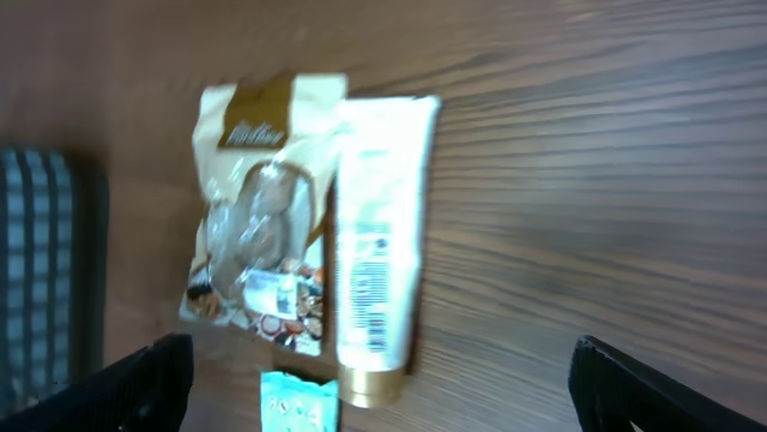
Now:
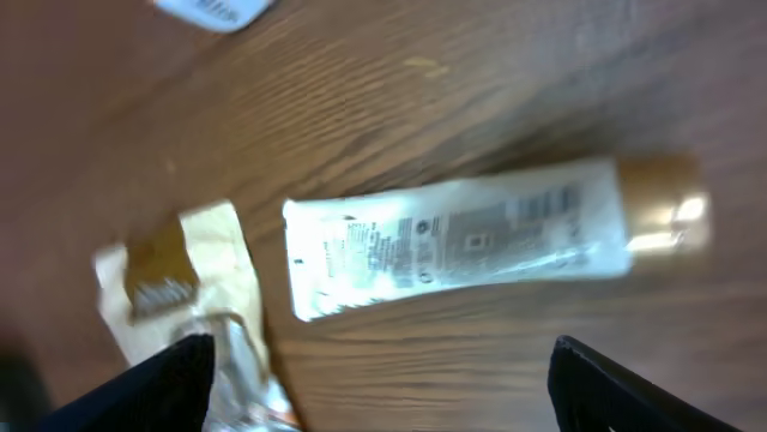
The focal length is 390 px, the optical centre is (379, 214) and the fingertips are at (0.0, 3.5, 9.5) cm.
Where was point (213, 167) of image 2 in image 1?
[341, 43]
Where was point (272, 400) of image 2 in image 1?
[310, 256]
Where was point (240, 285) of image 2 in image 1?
[323, 147]
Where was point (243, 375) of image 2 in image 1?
[294, 230]
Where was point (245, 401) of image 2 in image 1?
[285, 252]
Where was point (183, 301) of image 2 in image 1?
[270, 145]
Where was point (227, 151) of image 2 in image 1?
[359, 33]
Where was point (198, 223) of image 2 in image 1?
[310, 85]
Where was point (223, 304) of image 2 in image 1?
[302, 159]
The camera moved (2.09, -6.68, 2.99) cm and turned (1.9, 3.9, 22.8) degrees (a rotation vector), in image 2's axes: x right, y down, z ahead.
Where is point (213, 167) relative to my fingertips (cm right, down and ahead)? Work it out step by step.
Match in image 1: (341, 43)
Lens distortion: small
Without the rotation = (341, 43) rotated by (-1.9, -3.9, -22.8) degrees = (254, 89)
Parallax in y = 89 − 167 = -78 px
Pixels from centre = 89 − 214 = -125 px
Depth = (focal length × move down − pixels from centre × move ahead) / parallax = (390 × (-6.68) − (-125) × 2.99) / (-78) = (-2605.2 − (-373.75)) / (-78) = -2231.45 / (-78) = 28.6 cm
Right of the camera = (x − centre x) × depth / focal length = (213 − 379) × 28.6 / 390 = -12.2 cm
Down from the camera = (y − centre y) × depth / focal length = (167 − 214) × 28.6 / 390 = -3.4 cm
Offset = (right, down, depth) − fingertips = (-12.2, -3.4, 28.6) − (0.0, 3.5, 9.5) = (-12.2, -6.9, 19.1) cm
Would closing now pinch that exact spot? no
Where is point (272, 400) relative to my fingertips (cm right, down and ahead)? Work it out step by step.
Match in image 1: (310, 256)
Lens distortion: small
Without the rotation = (310, 256) rotated by (-1.9, -3.9, -22.8) degrees = (307, 299)
Parallax in y = 299 − 400 = -101 px
Pixels from centre = 299 − 214 = 85 px
Depth = (focal length × move down − pixels from centre × move ahead) / parallax = (390 × (-6.68) − 85 × 2.99) / (-101) = (-2605.2 − 254.15) / (-101) = -2859.35 / (-101) = 28.3 cm
Right of the camera = (x − centre x) × depth / focal length = (272 − 379) × 28.3 / 390 = -7.8 cm
Down from the camera = (y − centre y) × depth / focal length = (400 − 214) × 28.3 / 390 = 13.5 cm
Offset = (right, down, depth) − fingertips = (-7.8, 13.5, 28.3) − (0.0, 3.5, 9.5) = (-7.8, 10.0, 18.8) cm
Would closing now pinch that exact spot? no
